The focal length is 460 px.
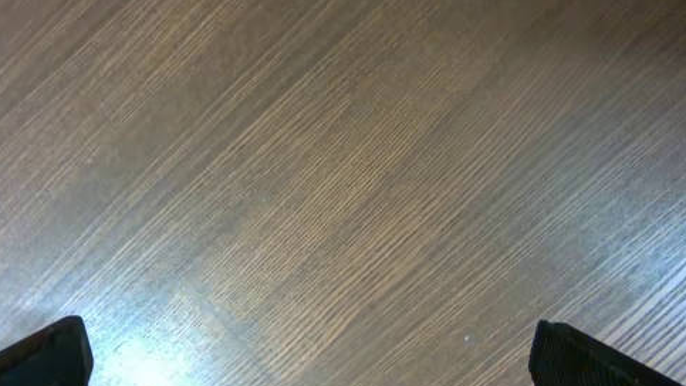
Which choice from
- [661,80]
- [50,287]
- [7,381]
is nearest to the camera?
[7,381]

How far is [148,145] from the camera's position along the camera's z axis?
0.307 meters

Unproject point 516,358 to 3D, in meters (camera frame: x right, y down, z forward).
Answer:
(0.112, 0.107, 0.307)

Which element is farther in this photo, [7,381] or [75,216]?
[75,216]

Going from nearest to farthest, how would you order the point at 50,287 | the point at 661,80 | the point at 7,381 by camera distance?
the point at 7,381 < the point at 661,80 < the point at 50,287

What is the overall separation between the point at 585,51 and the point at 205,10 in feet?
0.817

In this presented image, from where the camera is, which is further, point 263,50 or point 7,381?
point 263,50

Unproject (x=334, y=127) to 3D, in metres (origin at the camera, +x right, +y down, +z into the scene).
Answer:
(-0.006, -0.044, 0.302)

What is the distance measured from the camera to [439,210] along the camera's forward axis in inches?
11.93

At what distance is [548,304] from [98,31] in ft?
1.151

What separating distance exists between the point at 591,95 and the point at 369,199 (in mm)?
155

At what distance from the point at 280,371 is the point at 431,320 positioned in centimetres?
10.6

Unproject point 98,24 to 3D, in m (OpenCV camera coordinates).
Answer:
(-0.168, -0.116, 0.303)

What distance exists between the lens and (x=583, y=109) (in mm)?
296

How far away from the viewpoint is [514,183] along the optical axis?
11.82 inches

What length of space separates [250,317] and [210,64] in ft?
0.565

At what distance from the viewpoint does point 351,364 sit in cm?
31.1

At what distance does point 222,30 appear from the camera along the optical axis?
0.301 m

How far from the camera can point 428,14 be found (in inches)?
11.64

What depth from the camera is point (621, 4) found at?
292 millimetres

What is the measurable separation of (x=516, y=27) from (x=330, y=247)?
7.32 inches

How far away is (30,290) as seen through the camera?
31.6cm
